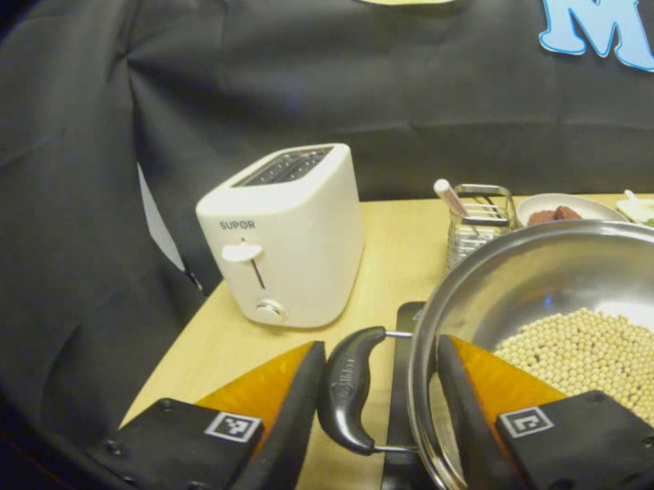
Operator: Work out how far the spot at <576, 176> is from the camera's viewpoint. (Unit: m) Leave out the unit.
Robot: 0.47
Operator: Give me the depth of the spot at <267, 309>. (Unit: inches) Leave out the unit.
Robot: 12
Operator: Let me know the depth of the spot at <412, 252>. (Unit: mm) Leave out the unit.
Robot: 444
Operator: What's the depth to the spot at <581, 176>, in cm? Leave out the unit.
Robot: 46
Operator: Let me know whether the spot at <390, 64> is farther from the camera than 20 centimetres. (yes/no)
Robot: yes
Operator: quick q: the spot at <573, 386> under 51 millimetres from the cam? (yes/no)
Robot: no
